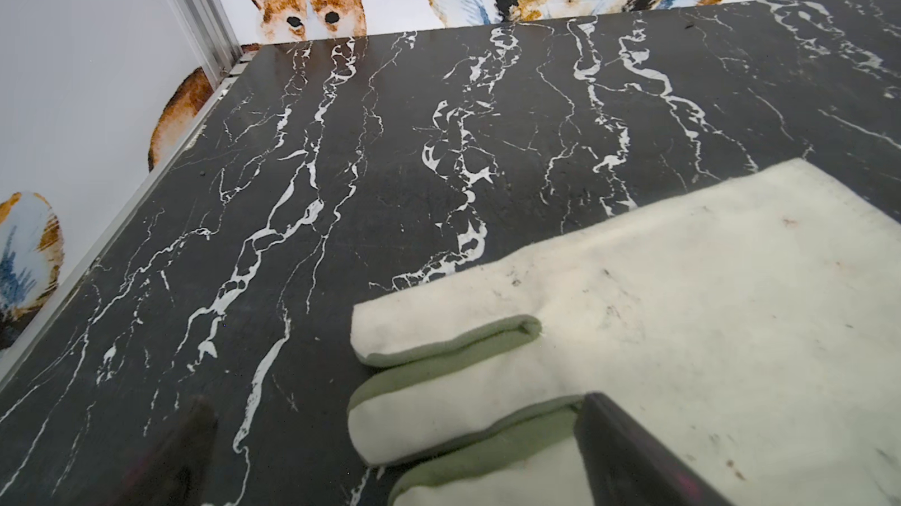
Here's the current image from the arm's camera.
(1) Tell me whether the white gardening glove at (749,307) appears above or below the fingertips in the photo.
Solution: above
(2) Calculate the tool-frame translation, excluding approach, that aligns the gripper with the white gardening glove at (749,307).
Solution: 5.8 inches right; 0.8 inches down
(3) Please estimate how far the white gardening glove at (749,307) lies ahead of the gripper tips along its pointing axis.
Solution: 2.4 inches
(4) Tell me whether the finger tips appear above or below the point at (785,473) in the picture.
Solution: above
